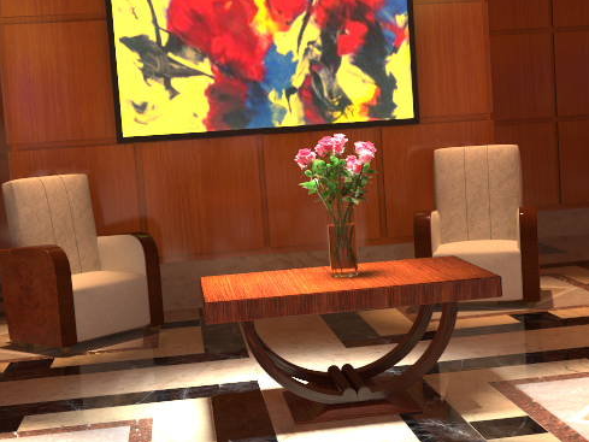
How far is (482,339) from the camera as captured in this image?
5.54 metres

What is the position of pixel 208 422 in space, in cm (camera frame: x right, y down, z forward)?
(-35, 82, 436)

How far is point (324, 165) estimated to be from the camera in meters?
4.41

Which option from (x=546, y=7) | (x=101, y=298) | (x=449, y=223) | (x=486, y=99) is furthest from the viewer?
(x=546, y=7)

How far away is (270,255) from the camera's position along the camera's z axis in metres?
7.20

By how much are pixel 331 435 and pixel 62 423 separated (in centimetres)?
121

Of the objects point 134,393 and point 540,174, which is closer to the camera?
point 134,393

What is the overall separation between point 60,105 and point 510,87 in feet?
14.1

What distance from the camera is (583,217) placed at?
31.9 ft

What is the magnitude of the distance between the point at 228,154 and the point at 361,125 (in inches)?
35.7

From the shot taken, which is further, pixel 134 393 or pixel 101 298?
pixel 101 298

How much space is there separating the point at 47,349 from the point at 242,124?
6.36 feet

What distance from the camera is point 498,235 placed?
6.67 meters

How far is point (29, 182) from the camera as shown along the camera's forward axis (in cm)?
633

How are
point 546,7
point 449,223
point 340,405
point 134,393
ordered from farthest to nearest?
point 546,7 → point 449,223 → point 134,393 → point 340,405

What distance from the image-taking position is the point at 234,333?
6.21 meters

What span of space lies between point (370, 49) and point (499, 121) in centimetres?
281

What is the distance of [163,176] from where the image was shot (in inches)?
277

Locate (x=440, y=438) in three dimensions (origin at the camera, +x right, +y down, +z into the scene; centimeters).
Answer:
(54, 80, 389)

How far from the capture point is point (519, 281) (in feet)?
20.6

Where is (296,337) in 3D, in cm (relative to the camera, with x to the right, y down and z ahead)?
(2, 65, 594)

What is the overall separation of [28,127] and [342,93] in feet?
6.69

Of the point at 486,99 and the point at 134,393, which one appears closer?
the point at 134,393
